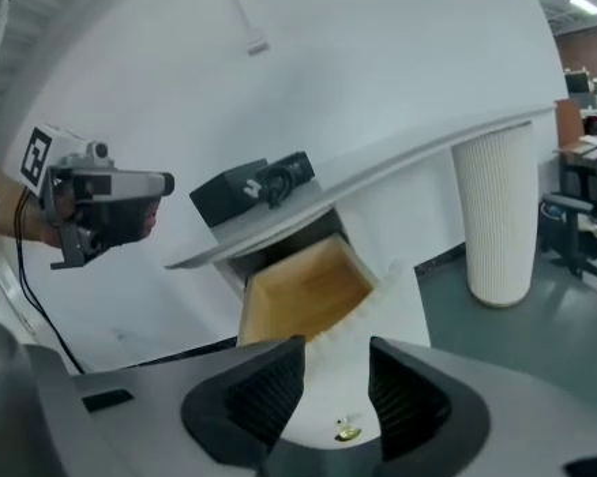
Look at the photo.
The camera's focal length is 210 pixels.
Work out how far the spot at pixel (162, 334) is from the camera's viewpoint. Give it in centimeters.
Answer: 121.9 cm.
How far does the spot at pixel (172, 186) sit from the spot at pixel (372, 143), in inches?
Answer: 31.7 in.
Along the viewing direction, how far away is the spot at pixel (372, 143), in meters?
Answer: 0.780 m.
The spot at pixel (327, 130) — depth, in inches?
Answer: 30.4 in.
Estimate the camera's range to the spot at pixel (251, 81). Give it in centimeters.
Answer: 71.1 cm.
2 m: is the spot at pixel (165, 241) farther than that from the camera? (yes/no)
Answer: No.
